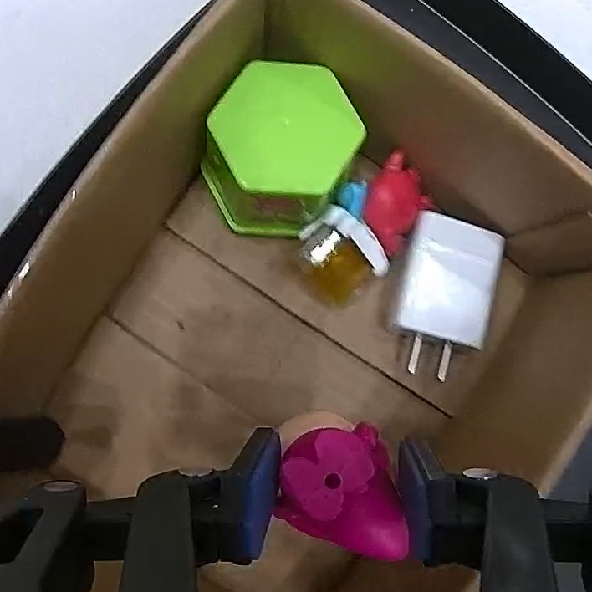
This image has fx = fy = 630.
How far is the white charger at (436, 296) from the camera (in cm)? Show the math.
Actual size ≈ 3.7 cm
Opposite edges: (399, 287), (490, 309)
Apparent size = √((490 − 399)² + (309 − 287)²) = 94 px
Depth = focal length × actual size ÷ apparent size = 630 × 3.7 ÷ 94 = 24.8 cm
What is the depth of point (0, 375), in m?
0.167
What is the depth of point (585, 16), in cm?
28.0
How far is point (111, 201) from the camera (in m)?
0.176
